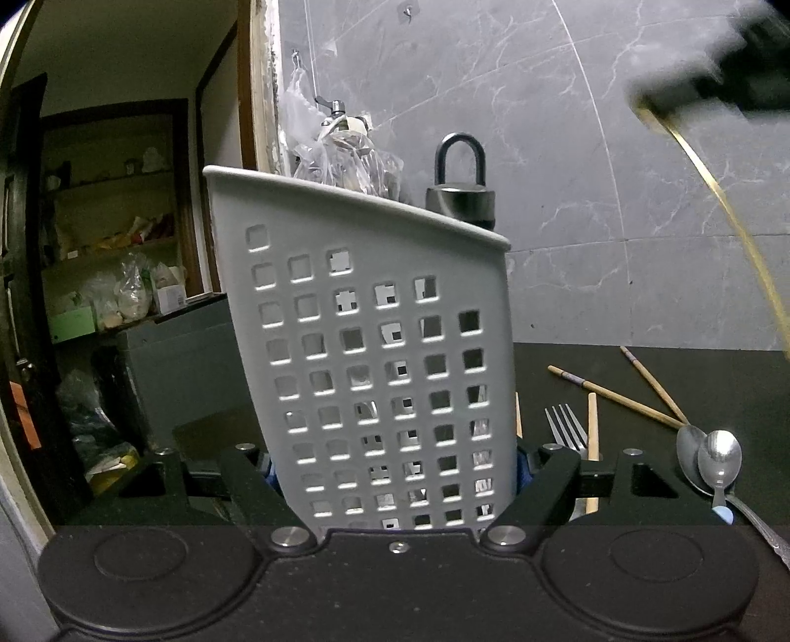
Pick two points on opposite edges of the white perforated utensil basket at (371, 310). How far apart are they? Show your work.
Actual size ≈ 6.7 cm
Edges: (240, 352), (511, 338)
Apparent size = √((511 - 240)² + (352 - 338)²) = 271 px
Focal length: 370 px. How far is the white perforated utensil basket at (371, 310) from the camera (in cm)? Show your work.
Distance = focal length · actual size / apparent size = 370 · 6.7 / 271 = 9.1 cm
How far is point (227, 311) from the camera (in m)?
1.022
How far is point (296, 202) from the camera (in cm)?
8.0
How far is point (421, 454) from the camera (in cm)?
9.3
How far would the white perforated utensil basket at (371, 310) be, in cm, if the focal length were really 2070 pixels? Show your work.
Distance = focal length · actual size / apparent size = 2070 · 6.7 / 271 = 51.2 cm
